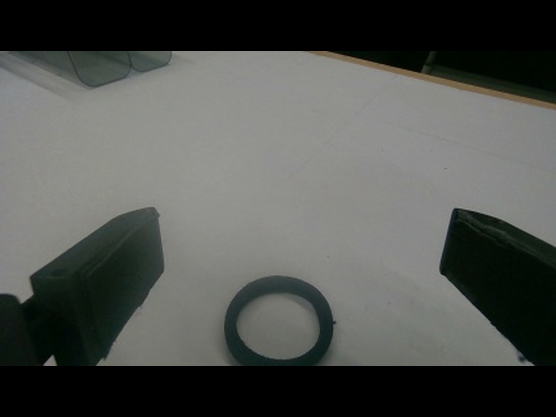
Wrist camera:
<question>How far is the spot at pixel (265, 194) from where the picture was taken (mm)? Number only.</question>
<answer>191</answer>
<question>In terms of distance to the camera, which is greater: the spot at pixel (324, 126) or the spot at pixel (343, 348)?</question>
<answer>spot at pixel (324, 126)</answer>
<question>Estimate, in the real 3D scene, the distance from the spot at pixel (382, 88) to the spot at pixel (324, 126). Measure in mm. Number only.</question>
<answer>135</answer>
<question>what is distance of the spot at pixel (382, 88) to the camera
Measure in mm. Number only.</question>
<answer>345</answer>
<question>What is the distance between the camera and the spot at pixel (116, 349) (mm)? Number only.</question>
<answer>116</answer>
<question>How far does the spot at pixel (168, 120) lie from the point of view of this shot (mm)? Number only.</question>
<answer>256</answer>
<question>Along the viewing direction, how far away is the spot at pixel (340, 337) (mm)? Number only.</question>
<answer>126</answer>
